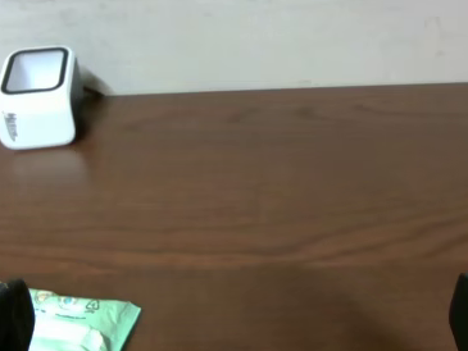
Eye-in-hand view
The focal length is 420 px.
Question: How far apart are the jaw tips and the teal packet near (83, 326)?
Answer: 19.5 cm.

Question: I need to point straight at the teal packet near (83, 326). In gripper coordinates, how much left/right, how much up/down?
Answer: Left by 9.4 cm / down by 12.5 cm.

